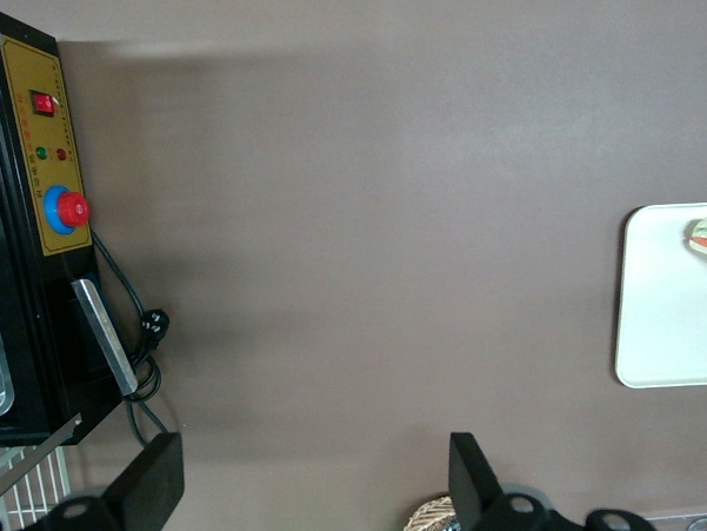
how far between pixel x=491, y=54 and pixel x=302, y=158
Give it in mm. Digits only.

266

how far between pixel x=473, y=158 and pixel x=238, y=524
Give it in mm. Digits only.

632

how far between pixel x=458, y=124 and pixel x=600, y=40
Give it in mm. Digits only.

200

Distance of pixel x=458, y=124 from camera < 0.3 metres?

no

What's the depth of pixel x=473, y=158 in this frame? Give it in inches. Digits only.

23.1

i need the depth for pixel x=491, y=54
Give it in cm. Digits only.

56.4

